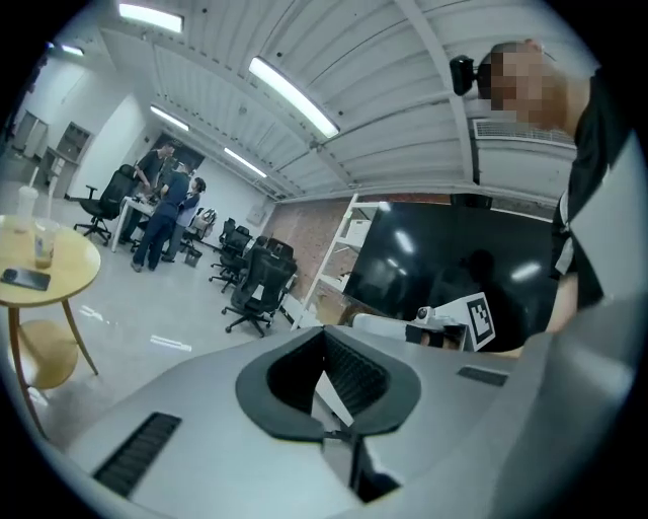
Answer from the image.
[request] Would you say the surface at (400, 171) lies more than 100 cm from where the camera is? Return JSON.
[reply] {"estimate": true}
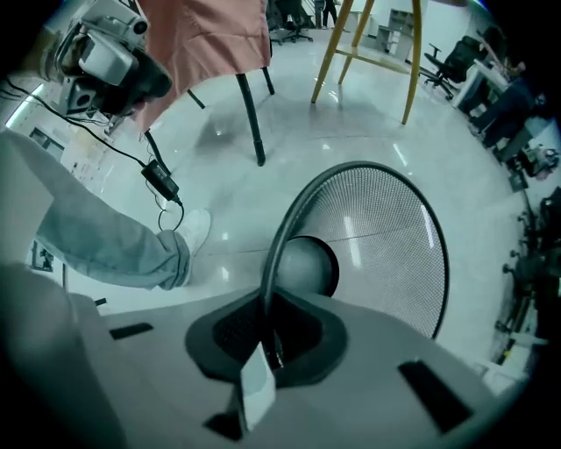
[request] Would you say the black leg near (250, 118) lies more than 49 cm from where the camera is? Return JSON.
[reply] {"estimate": false}
